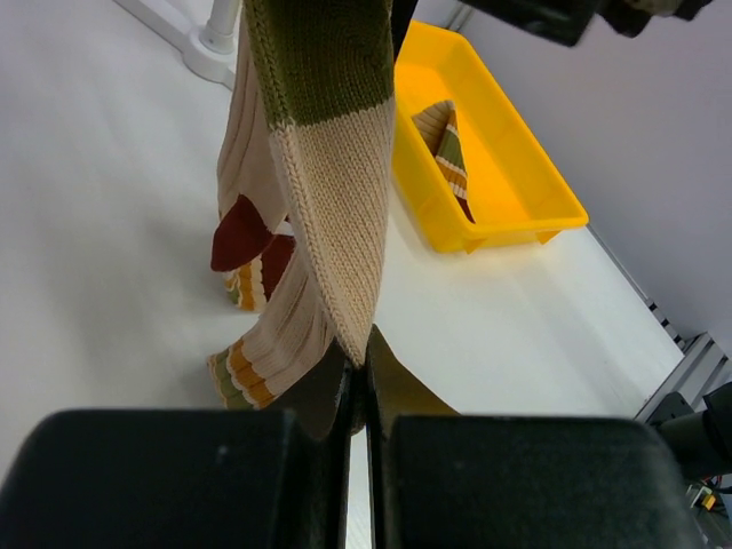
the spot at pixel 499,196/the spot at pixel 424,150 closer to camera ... the spot at pixel 424,150
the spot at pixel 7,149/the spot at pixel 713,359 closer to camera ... the spot at pixel 7,149
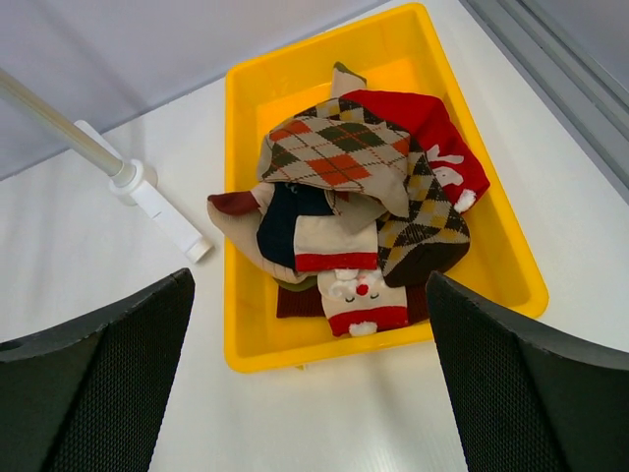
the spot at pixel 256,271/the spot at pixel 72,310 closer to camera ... the spot at pixel 256,271
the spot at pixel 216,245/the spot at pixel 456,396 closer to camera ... the spot at pixel 456,396
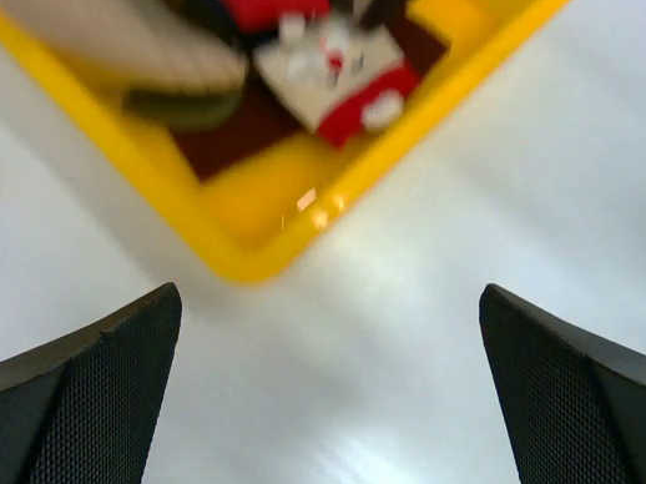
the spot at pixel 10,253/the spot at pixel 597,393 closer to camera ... the spot at pixel 597,393
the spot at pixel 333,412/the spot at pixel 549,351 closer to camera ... the spot at pixel 549,351
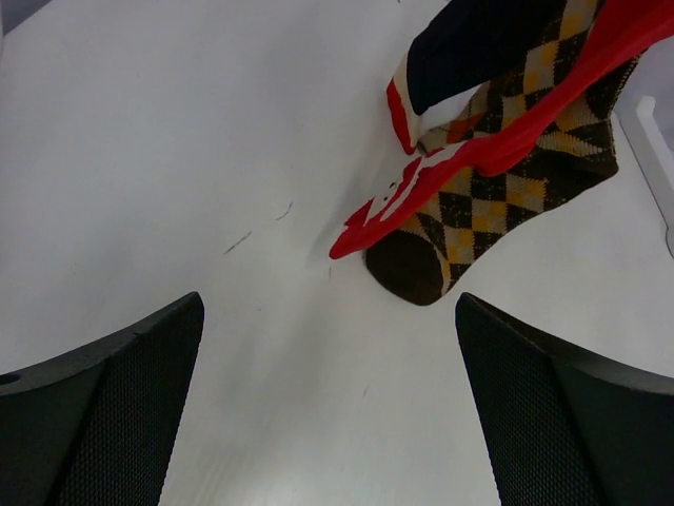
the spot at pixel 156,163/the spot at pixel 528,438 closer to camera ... the spot at pixel 528,438
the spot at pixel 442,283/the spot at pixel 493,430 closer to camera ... the spot at pixel 493,430
